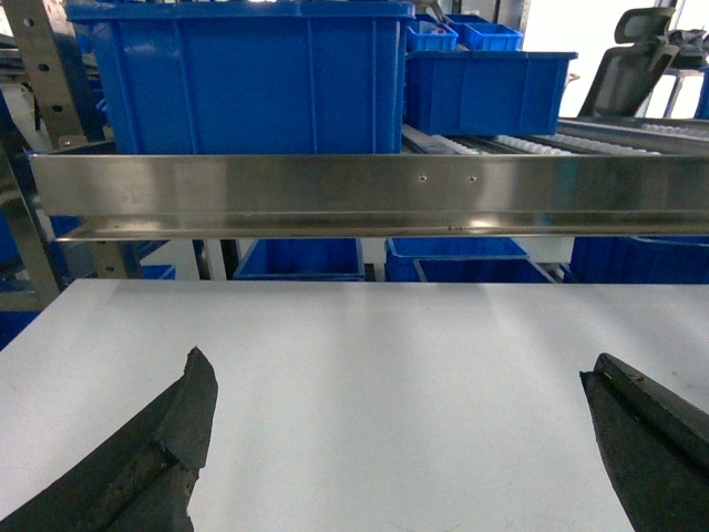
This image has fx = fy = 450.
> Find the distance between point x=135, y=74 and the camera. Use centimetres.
About 47.6 cm from the camera.
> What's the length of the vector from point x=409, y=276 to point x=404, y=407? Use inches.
Around 36.7 in, point to point.
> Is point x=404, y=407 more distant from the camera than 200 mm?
Yes.
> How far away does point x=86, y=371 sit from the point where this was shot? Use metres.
Estimated at 0.464 m.
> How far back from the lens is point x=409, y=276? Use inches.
It's roughly 52.9 in from the lens.
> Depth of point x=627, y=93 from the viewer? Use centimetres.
I'd say 215.9 cm.
